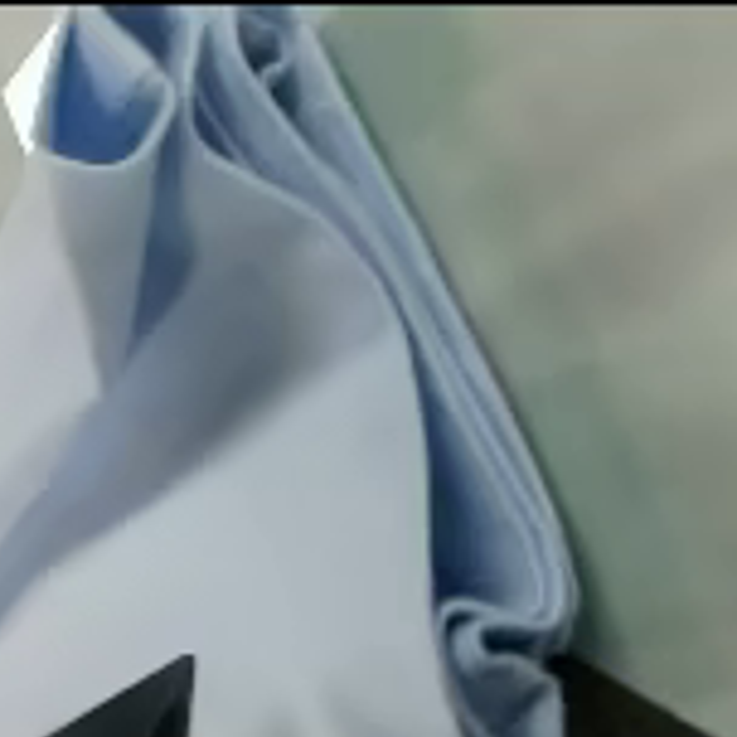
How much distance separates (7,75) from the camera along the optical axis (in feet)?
0.771

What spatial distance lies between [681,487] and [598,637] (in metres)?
0.029

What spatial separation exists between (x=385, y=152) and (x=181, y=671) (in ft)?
0.297

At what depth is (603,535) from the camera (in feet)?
0.516

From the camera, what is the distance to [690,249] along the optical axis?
0.143m

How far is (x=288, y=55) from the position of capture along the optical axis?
18.3 centimetres

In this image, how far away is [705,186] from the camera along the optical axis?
0.141m

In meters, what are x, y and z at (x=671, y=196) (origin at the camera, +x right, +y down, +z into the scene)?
(0.038, -0.022, 0.144)

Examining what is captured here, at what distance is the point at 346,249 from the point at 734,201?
0.191 feet

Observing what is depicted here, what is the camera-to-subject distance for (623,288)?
0.150 metres

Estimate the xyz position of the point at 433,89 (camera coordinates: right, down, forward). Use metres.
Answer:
(0.009, -0.040, 0.166)

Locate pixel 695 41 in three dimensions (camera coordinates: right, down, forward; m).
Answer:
(0.040, -0.039, 0.139)

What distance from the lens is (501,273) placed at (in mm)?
163

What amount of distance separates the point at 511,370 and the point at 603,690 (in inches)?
2.06

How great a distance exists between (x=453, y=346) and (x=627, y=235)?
32mm

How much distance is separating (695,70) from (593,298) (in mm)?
31

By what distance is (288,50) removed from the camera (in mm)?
183

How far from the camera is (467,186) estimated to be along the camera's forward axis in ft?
0.540
